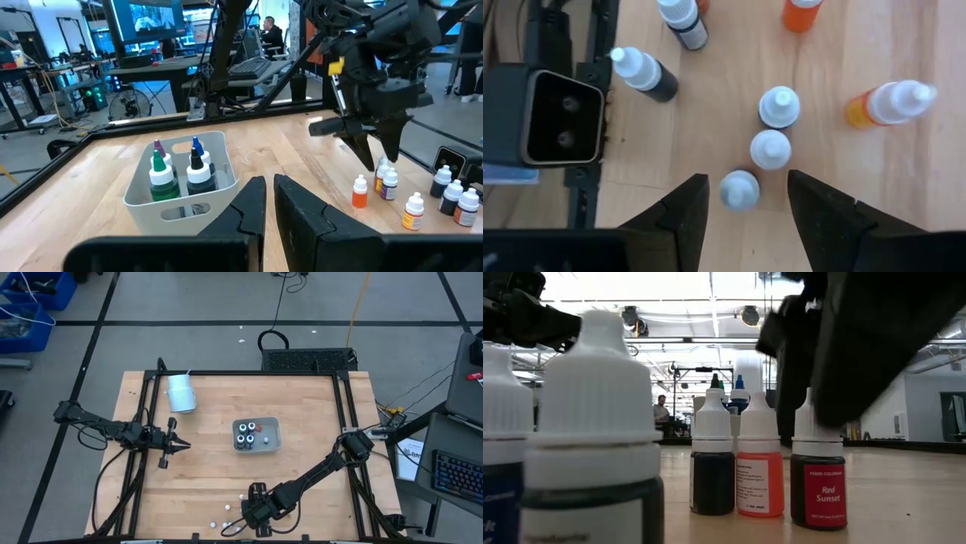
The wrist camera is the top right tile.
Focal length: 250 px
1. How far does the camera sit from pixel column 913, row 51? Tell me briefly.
Pixel column 913, row 51 appears at a camera distance of 0.130m.
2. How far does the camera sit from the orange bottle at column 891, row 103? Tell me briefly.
The orange bottle at column 891, row 103 appears at a camera distance of 0.094m.
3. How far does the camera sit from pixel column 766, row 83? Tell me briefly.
Pixel column 766, row 83 appears at a camera distance of 0.139m.
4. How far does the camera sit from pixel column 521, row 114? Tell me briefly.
Pixel column 521, row 114 appears at a camera distance of 0.100m.
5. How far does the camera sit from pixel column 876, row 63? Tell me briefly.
Pixel column 876, row 63 appears at a camera distance of 0.132m.
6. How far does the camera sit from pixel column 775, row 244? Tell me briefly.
Pixel column 775, row 244 appears at a camera distance of 0.135m.
